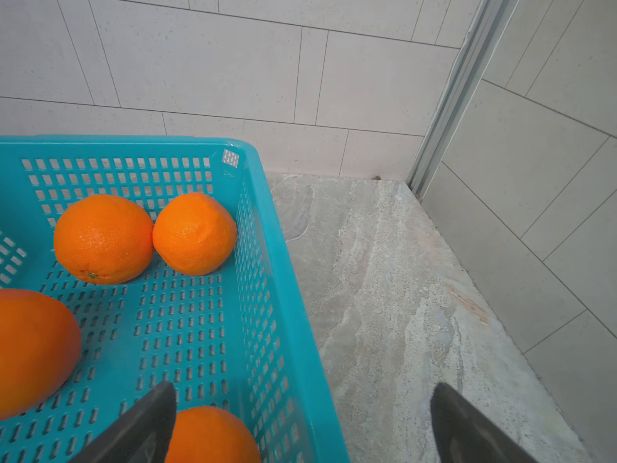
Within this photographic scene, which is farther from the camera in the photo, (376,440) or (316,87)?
(316,87)

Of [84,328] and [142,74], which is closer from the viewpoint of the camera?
[84,328]

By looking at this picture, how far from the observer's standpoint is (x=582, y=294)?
25.9 centimetres

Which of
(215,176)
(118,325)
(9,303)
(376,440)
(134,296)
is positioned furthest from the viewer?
(215,176)

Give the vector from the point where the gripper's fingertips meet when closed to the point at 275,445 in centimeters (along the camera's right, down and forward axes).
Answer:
(-1.4, 4.7, 3.5)

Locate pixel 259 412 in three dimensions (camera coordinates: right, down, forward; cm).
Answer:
(-3.1, 10.8, 16.0)

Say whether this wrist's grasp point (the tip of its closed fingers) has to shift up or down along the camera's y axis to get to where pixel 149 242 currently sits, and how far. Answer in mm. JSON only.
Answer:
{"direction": "up", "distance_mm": 45}

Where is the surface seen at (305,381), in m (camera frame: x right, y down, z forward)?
(-0.001, 0.059, 0.107)

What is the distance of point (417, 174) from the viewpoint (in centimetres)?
50.7

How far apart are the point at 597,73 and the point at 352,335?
12.90 inches

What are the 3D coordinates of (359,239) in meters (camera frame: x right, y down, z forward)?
(0.070, 0.012, 0.362)

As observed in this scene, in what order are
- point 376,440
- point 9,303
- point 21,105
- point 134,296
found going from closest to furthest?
point 9,303, point 376,440, point 134,296, point 21,105

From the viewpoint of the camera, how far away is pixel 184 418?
0.129 metres

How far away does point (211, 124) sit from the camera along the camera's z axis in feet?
1.397

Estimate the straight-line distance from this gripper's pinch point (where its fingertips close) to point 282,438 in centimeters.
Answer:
4.7

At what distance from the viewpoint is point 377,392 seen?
0.715 feet

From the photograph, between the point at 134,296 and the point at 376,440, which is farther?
the point at 134,296

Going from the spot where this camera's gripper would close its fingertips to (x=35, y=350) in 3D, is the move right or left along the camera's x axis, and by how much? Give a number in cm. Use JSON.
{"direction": "left", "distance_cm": 16.0}

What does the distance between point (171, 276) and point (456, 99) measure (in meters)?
0.465

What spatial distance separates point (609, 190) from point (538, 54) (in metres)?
0.168

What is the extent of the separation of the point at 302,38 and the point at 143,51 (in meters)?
0.217

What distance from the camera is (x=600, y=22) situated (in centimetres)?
26.2

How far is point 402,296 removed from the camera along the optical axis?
298 millimetres

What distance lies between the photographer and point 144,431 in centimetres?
7.2

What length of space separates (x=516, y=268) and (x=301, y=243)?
26.8 cm

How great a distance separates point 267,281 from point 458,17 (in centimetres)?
44.4

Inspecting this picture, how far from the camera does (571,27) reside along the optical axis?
0.285 metres
